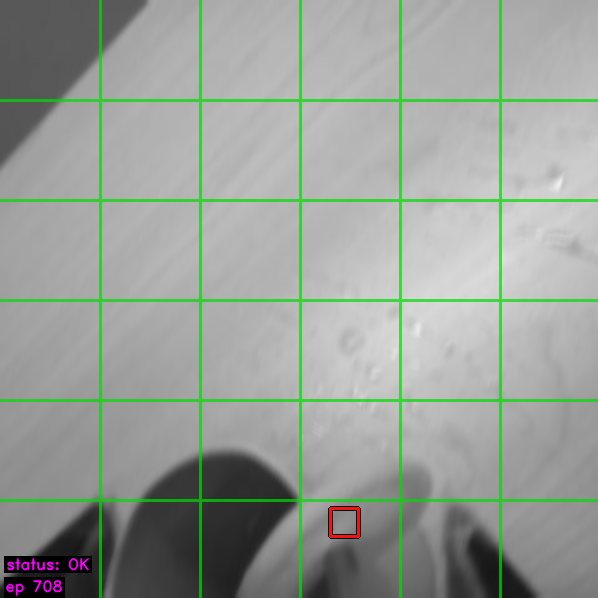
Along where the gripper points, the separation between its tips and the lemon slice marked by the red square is 2.0 cm.
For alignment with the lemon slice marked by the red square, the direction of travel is right.
